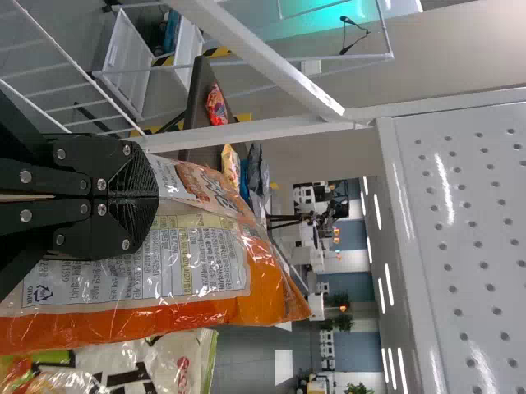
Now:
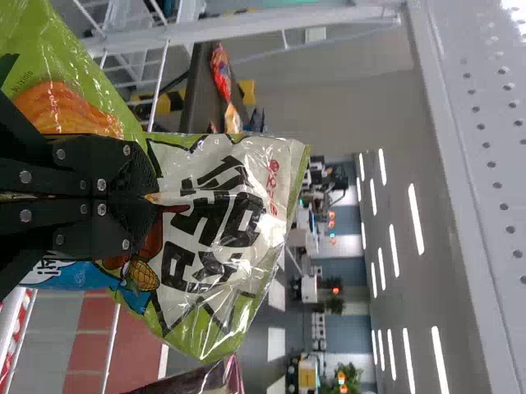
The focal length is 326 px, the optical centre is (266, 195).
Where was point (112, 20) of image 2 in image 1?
[112, 61]
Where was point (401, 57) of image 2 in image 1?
[395, 86]
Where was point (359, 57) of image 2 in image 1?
[354, 88]
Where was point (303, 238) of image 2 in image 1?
[308, 255]
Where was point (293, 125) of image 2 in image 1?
[292, 153]
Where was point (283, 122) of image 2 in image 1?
[281, 150]
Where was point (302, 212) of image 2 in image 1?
[306, 229]
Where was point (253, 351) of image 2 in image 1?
[260, 376]
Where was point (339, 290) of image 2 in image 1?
[347, 307]
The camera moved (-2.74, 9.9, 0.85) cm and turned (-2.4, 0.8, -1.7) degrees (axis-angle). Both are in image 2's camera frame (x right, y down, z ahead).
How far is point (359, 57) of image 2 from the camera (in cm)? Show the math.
In image 1: (354, 88)
Lens distortion: small
With the camera's turn undone = (354, 88) rotated by (2.4, -0.8, 1.7) degrees = (354, 76)
Disparity in y = 76 − 57 = 19 px
Pixels from centre = 76 − 195 = -119 px
Depth = (focal length × move down − pixels from centre × move ahead) / disparity = (326 × 9.9 − (-119) × 0.85) / 19 = (3227.4 − (-101.15)) / 19 = 3328.55 / 19 = 175.2 cm
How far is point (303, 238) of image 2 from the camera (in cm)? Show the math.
In image 1: (308, 255)
Lens distortion: small
With the camera's turn undone = (308, 255) rotated by (2.4, -0.8, 1.7) degrees = (302, 242)
Disparity in y = 242 − 238 = 4 px, too small to triangulate
Depth ≈ 709.2 cm
